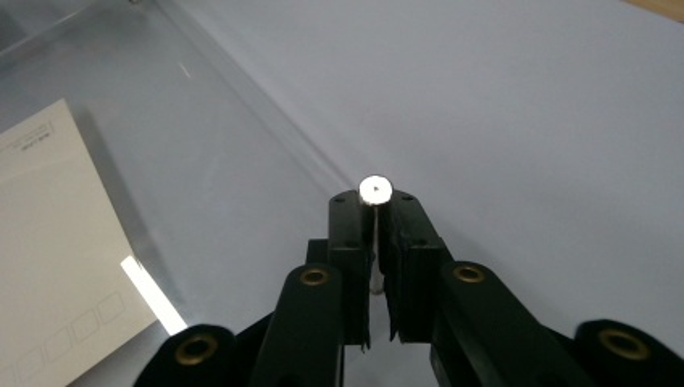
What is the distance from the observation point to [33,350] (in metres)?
0.135

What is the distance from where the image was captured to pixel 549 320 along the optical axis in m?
0.123

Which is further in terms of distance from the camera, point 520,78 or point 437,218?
point 520,78

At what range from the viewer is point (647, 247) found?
13.1cm

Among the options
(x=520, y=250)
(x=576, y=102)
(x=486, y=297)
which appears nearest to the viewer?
(x=486, y=297)

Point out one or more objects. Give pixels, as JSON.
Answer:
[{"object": "pin", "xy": [375, 192]}]

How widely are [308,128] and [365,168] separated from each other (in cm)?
3.6

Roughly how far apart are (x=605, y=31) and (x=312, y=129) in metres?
0.159

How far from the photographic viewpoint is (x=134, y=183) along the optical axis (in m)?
0.163

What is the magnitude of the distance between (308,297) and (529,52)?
0.178 m

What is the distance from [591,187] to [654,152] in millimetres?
34

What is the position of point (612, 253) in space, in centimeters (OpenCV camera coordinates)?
(10.2, 2.3, 13.1)

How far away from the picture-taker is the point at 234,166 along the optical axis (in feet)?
0.537

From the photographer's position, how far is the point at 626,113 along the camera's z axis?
157 millimetres

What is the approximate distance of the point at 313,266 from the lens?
0.071 meters

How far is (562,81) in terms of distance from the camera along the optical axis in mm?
167

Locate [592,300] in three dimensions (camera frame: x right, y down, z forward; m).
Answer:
(0.090, 0.039, 0.125)

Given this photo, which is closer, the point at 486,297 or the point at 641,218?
the point at 486,297
